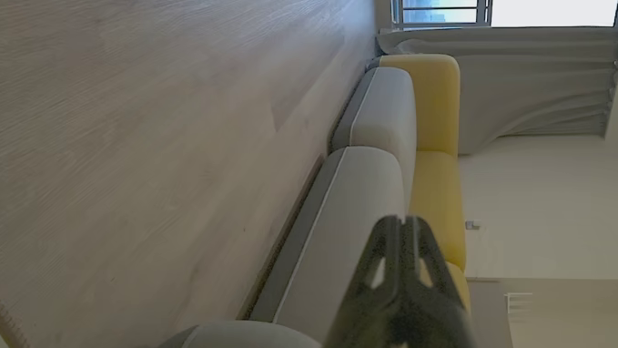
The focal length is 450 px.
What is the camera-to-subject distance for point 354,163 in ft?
5.80

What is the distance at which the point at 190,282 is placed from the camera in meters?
0.99

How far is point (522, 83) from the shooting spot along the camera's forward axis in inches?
136.56

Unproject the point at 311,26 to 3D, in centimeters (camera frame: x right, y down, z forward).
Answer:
(1.2, -60.1, 185.2)

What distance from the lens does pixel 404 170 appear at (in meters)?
2.10

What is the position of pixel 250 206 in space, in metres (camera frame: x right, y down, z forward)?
(-0.153, 0.087, 1.275)

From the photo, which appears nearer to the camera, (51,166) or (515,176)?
(51,166)

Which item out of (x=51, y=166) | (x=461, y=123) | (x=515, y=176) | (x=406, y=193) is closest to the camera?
(x=51, y=166)

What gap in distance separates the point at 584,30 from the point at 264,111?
3.21 meters

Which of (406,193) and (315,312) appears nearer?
(315,312)

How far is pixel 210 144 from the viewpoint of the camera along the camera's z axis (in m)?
1.07

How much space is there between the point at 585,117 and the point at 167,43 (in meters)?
3.74

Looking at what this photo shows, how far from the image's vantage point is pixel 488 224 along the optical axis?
2782mm

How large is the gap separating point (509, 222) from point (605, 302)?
76.1 cm

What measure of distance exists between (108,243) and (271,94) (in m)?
0.78

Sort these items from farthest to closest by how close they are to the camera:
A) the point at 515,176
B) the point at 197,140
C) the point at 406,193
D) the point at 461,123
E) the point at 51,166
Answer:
the point at 461,123
the point at 515,176
the point at 406,193
the point at 197,140
the point at 51,166

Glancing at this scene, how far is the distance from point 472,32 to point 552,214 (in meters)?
1.64

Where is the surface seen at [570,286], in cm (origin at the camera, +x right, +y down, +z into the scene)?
(147.6, 65.2, 229.3)

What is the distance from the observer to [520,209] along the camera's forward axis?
2882mm

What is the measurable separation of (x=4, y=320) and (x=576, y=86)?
13.084ft

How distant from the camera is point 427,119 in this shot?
3.04 m

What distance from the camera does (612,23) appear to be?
3.33 m

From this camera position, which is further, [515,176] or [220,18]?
[515,176]
